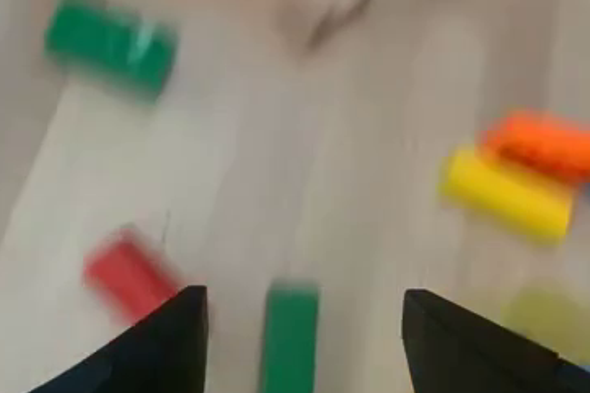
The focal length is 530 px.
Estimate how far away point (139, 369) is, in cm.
6.8
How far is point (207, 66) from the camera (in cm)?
30.3
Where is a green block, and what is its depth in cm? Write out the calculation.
Pixel: (287, 362)
Edges: (261, 362), (315, 365)
Span in pixels = √((315 − 261)² + (365 − 362)²) = 54 px
Actual span ≈ 2.6 cm
Depth = focal length × actual span / span in pixels = 530 × 2.6 / 54 = 25.5 cm
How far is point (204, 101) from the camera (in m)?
0.297
